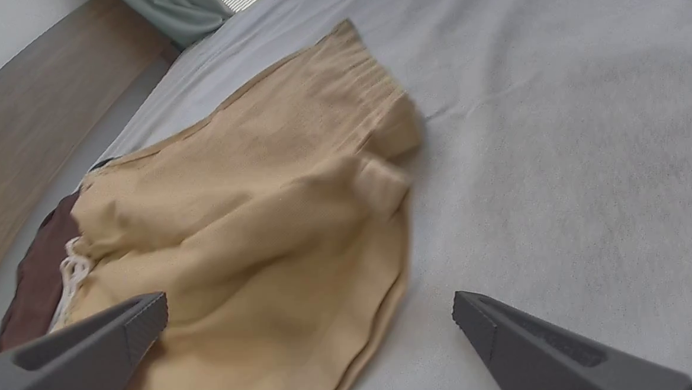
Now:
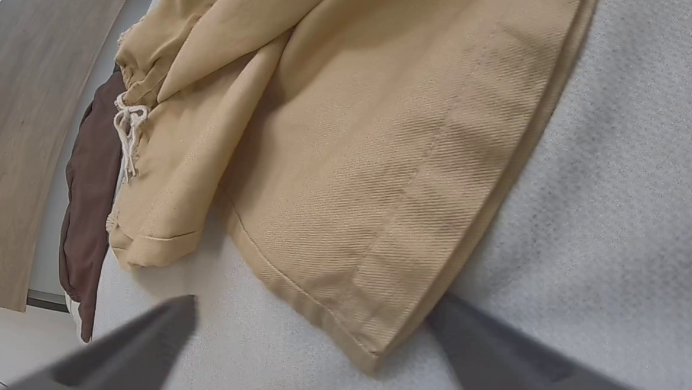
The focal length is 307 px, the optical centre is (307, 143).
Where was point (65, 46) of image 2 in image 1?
[48, 131]
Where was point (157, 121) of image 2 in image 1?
[93, 284]
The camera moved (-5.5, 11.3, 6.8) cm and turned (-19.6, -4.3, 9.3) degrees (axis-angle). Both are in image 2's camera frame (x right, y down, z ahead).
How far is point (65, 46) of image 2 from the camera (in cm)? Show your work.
In image 1: (48, 131)
Lens distortion: too large to triangulate
Depth by eye ≈ 79.9 cm
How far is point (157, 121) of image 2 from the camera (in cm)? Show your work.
In image 1: (93, 284)
Lens distortion: too large to triangulate
Depth by eye ≈ 29.3 cm
